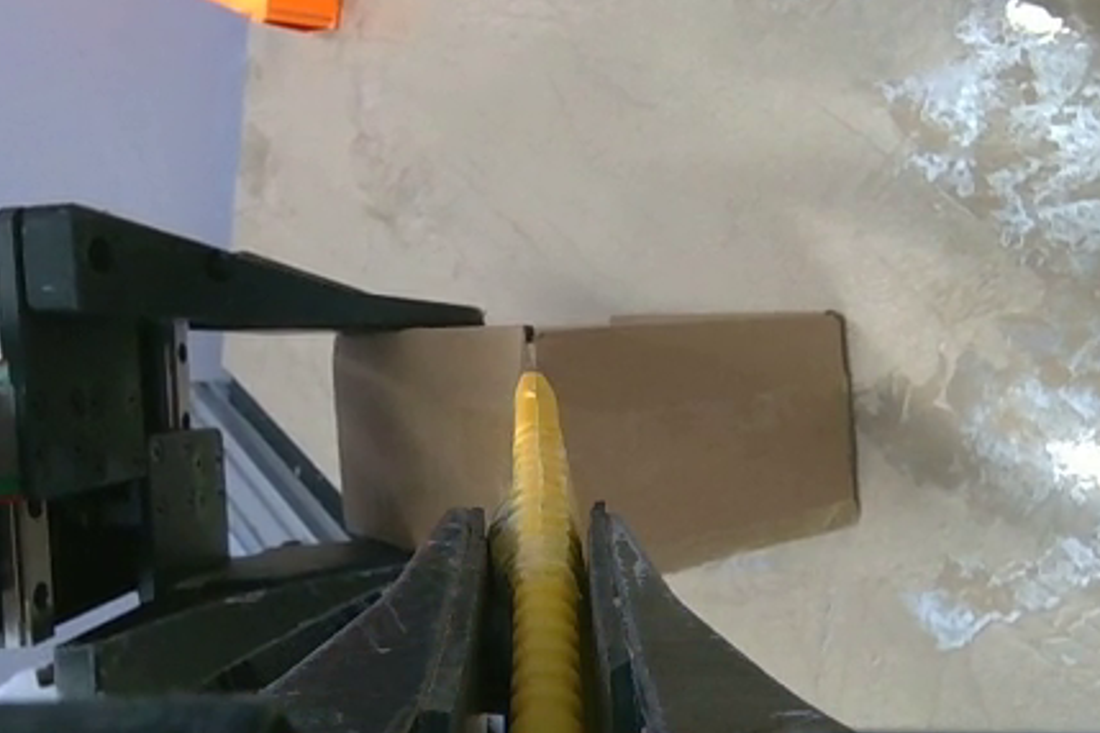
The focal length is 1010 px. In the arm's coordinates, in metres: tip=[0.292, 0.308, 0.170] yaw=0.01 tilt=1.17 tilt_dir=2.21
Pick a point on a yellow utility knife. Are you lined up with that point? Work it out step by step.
Yellow utility knife: at (542, 526)
Spot straight below the gripper: (1071, 472)
Offset right in the picture ≈ 0.013 m (measured in the arm's xy plane; from this camera angle, the point appears left of the landing spot)
Offset up in the picture ≈ 0.003 m
Picture right, in the arm's axes = (cos(yaw), sin(yaw)) = (cos(0.01), sin(0.01)) = (1.000, 0.010)
Picture up, in the arm's axes = (-sin(yaw), cos(yaw)) = (-0.010, 1.000)
Move = offset right × picture right + offset up × picture up = 0.013 × (1.000, 0.010) + 0.003 × (-0.010, 1.000) = (0.013, 0.003) m
Goal = tip + move = (0.292, 0.308) + (0.013, 0.003) = (0.305, 0.311) m
Length of the move = √(0.013² + 0.003²) = 0.013 m
Lined up (within 0.02 m)? 0.013 < 0.02, so yes
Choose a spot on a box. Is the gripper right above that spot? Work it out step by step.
Box: at (708, 436)
Spot straight below the gripper: (1071, 472)
Offset right in the picture ≈ -0.063 m
Offset up in the picture ≈ 0.008 m
Picture right, in the arm's axes = (cos(yaw), sin(yaw)) = (cos(0.01), sin(0.01)) = (1.000, 0.010)
Picture up, in the arm's axes = (-sin(yaw), cos(yaw)) = (-0.010, 1.000)
Move = offset right × picture right + offset up × picture up = -0.063 × (1.000, 0.010) + 0.008 × (-0.010, 1.000) = (-0.063, 0.007) m
Goal = tip + move = (0.292, 0.308) + (-0.063, 0.007) = (0.229, 0.315) m
Length of the move = √((-0.063)² + 0.007²) = 0.063 m
Lined up (within 0.02 m)? 0.063 ≥ 0.02, so no
